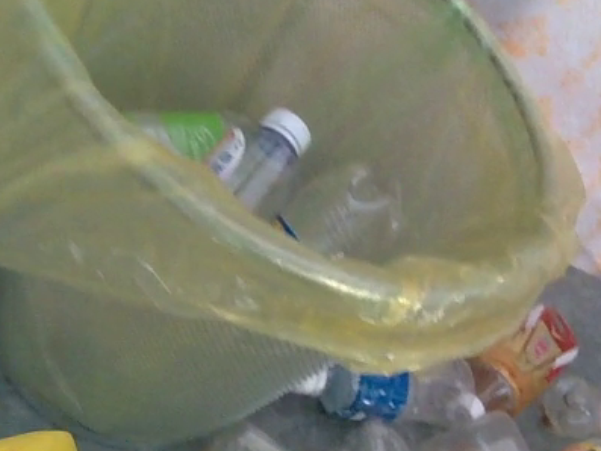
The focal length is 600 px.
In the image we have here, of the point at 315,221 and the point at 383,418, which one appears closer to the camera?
the point at 315,221

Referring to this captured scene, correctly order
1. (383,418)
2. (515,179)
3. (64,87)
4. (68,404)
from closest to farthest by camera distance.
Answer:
(64,87) → (515,179) → (68,404) → (383,418)

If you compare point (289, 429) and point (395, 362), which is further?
point (289, 429)

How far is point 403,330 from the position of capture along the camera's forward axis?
0.20 meters

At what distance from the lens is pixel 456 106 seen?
1.180 feet

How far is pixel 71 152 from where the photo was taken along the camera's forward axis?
0.576 feet

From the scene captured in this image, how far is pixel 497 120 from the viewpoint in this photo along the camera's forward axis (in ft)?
1.11

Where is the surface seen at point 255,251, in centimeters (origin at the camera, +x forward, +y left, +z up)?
(18.0, 1.3, -0.8)

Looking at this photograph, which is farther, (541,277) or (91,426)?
(91,426)

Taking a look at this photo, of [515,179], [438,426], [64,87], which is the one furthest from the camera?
[438,426]

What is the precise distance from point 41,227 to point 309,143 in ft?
0.82

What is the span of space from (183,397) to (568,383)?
43.8 centimetres

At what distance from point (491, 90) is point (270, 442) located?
0.869ft

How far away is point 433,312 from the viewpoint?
202 millimetres

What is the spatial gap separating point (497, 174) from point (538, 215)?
0.243ft

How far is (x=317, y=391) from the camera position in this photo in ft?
1.47

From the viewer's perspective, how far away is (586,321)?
0.74 meters

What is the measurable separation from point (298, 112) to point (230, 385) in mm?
211

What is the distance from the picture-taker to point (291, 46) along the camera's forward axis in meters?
0.40

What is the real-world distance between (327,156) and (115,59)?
146 mm

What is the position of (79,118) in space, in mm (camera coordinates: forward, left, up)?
(175, 62, 30)

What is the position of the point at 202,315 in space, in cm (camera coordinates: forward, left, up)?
(20.4, 3.3, -3.0)

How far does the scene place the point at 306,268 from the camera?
0.600ft
